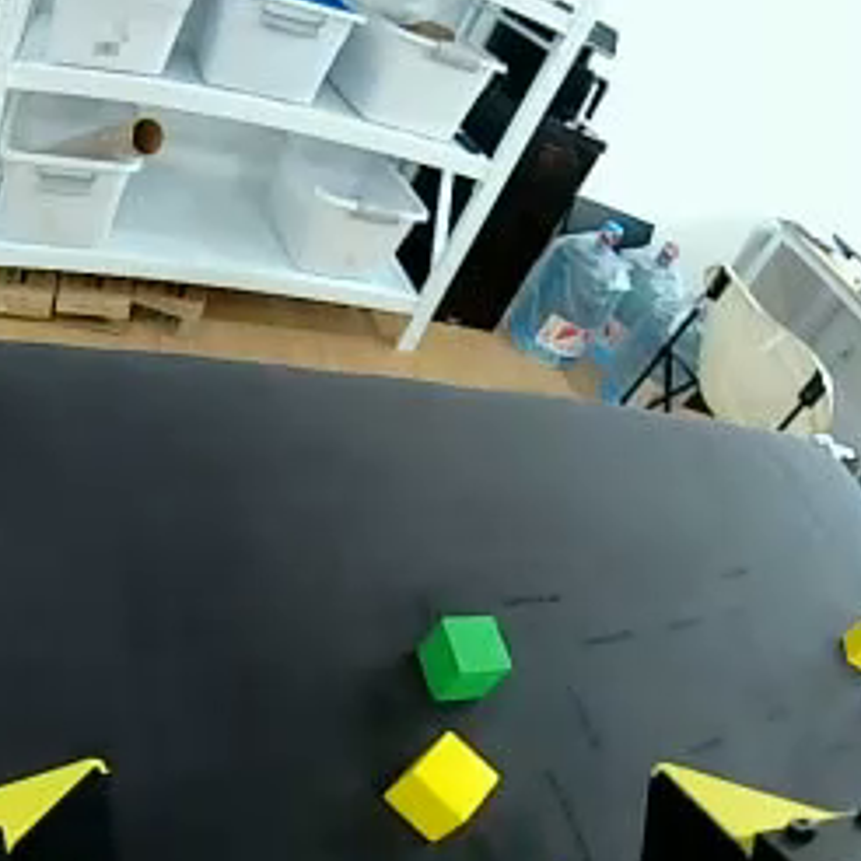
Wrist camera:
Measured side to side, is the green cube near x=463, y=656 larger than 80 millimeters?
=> No
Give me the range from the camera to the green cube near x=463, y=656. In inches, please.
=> About 13.0 inches
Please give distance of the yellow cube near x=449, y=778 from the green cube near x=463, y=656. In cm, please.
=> About 6.4 centimeters
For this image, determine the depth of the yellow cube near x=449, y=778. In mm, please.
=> About 283 millimeters
